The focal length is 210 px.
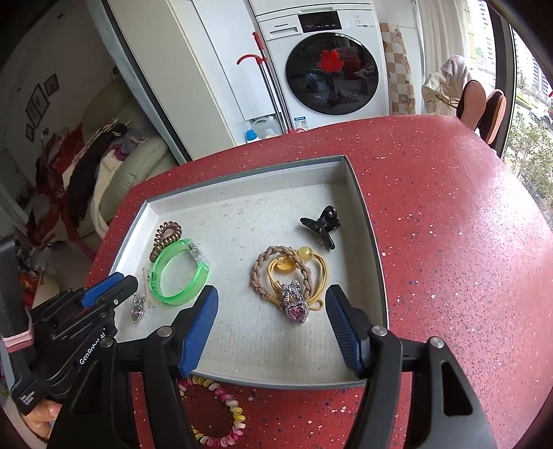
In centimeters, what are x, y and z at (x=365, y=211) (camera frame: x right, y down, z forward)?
(7.6, -2.0, 15.9)

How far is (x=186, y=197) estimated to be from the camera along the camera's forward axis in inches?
10.84

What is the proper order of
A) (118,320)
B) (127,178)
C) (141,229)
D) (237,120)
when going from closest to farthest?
(118,320) → (141,229) → (127,178) → (237,120)

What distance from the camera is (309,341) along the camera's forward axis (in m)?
0.144

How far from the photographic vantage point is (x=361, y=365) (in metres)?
0.062

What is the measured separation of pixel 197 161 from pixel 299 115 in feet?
2.966

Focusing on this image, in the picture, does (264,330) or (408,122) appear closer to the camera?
(264,330)

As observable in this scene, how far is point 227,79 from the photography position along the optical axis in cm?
92.6

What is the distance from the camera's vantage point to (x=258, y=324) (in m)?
0.163

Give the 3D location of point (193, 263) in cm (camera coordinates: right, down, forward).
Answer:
(-8.5, 3.0, 22.2)

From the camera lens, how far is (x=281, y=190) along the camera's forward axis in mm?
252

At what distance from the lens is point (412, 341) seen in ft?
0.222

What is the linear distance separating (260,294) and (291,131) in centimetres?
107.1

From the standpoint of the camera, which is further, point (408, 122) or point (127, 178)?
point (127, 178)

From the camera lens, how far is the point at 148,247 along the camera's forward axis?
270mm

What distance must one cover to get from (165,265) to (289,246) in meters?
0.149

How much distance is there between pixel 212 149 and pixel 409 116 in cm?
91.5

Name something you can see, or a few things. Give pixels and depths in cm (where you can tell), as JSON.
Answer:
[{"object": "yellow cord tie", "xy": [320, 273]}, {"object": "braided beige hair tie", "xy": [263, 273]}, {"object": "pastel spiral bracelet", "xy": [235, 411]}, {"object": "purple heart pendant", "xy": [296, 307], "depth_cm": 15.1}]
